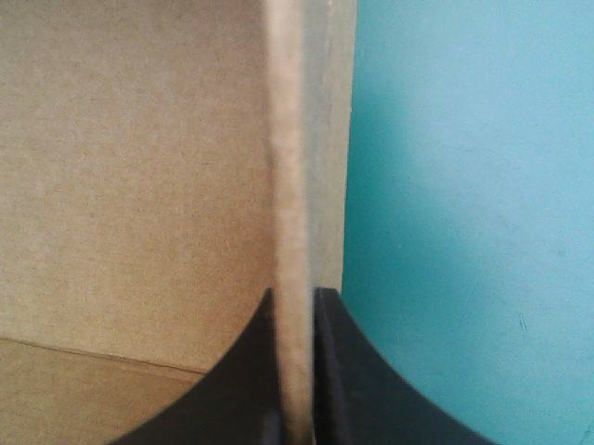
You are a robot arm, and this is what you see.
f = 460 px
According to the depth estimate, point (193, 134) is 17.1 centimetres from the camera.
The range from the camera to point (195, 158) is 17.3 centimetres.
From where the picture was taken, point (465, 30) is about 23.0 centimetres away.
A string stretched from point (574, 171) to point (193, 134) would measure 17.4 centimetres.
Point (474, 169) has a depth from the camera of 22.8 centimetres.
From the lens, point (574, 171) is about 21.6 centimetres away.
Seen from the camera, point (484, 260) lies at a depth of 22.6 centimetres.
